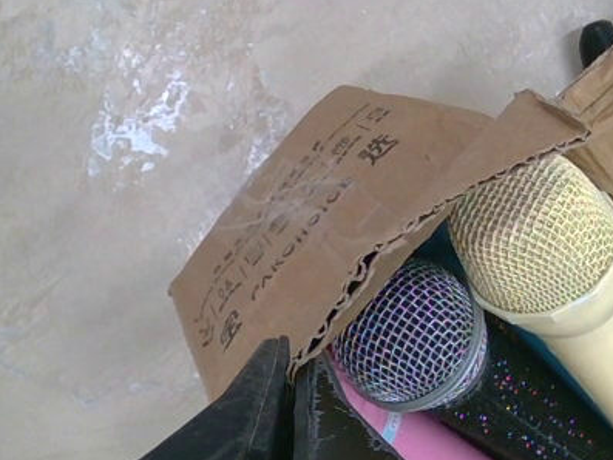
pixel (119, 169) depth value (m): 0.40
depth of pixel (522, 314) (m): 0.19
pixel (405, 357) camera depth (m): 0.20
